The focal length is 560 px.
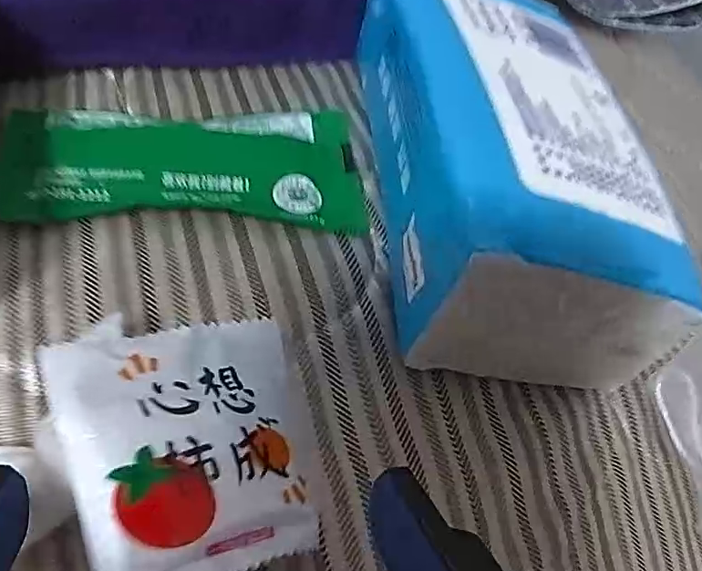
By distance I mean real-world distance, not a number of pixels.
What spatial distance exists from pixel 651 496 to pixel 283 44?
229 millimetres

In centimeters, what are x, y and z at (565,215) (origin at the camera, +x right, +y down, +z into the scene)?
(5.4, -1.7, 13.2)

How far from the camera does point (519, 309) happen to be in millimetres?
137

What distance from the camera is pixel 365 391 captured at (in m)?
0.160

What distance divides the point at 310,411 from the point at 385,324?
0.039 meters

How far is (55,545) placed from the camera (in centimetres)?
11.1

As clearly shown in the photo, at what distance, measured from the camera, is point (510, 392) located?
0.578ft

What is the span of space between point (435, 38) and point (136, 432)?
143 millimetres

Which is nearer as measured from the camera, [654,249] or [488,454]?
[654,249]

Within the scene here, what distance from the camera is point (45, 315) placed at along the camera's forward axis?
0.459ft

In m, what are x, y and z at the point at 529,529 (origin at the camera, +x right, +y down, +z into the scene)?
(0.058, 0.071, 0.154)

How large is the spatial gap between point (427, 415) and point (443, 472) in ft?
0.058

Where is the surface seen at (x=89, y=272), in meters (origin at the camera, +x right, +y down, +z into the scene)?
(-0.076, -0.005, 0.152)

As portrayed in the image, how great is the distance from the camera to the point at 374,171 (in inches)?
8.25

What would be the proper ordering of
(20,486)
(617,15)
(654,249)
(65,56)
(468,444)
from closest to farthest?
(20,486) → (654,249) → (468,444) → (65,56) → (617,15)

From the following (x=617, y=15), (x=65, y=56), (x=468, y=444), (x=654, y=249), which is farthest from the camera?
(x=617, y=15)

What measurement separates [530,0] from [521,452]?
181 millimetres

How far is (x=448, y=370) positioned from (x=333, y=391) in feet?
0.127

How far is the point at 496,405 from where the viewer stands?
0.564ft

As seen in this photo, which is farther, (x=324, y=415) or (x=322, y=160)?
(x=322, y=160)

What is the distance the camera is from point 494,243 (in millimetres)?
120

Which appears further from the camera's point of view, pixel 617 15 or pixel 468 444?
pixel 617 15

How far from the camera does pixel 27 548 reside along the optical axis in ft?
0.353
